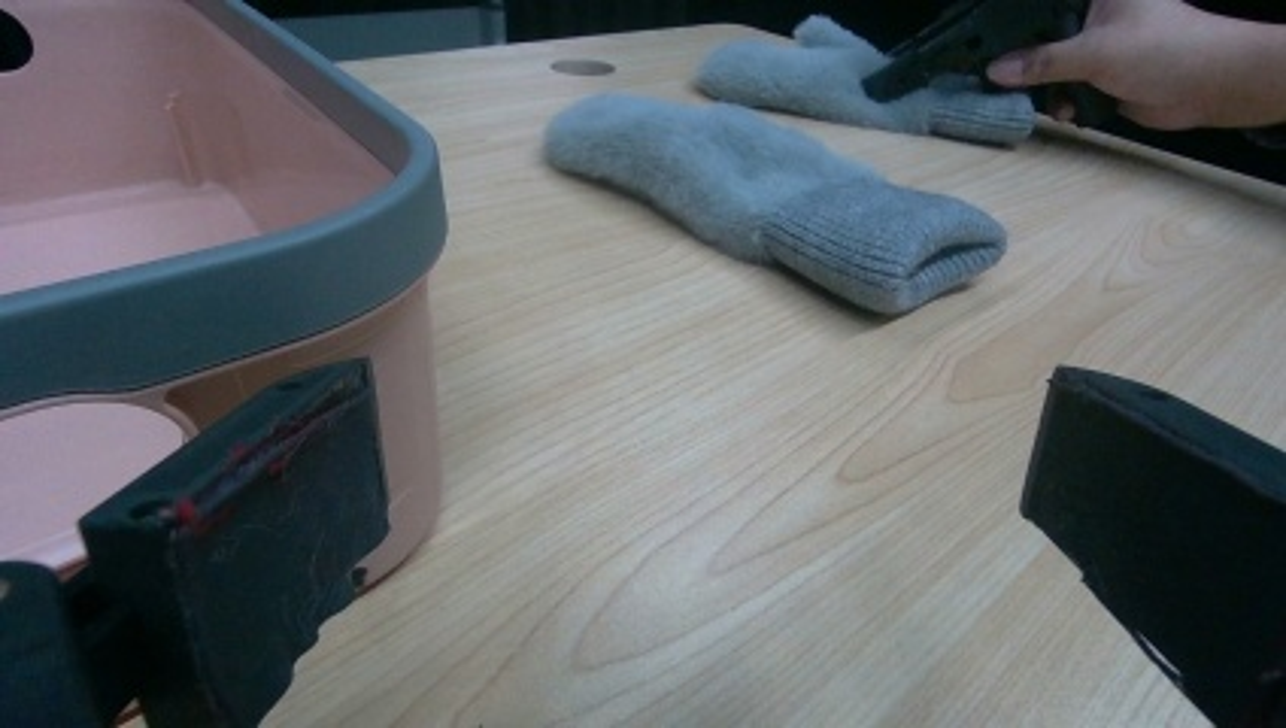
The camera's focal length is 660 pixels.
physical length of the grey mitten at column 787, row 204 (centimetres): 20.8
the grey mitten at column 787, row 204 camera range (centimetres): 26.8
